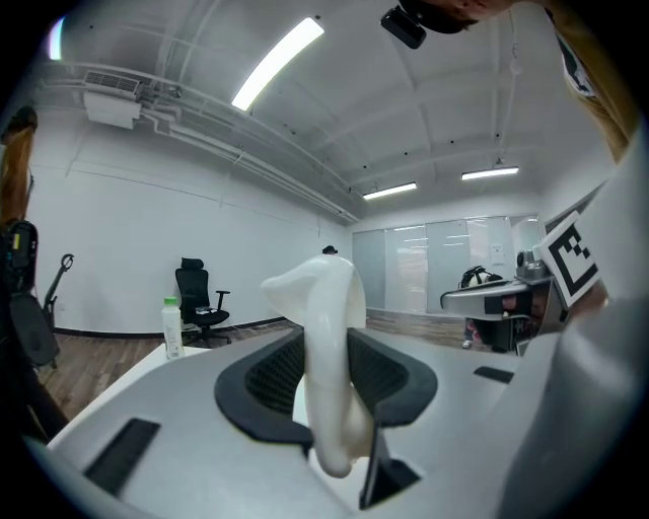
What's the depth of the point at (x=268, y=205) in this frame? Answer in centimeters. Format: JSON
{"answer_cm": 289}
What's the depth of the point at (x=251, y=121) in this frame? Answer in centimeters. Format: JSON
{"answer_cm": 195}
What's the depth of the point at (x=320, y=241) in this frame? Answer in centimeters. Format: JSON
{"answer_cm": 414}
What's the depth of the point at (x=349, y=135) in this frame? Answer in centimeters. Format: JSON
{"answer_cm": 263}
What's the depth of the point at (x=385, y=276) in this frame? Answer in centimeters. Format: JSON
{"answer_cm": 411}
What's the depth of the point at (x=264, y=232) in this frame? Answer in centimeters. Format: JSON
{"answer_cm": 281}
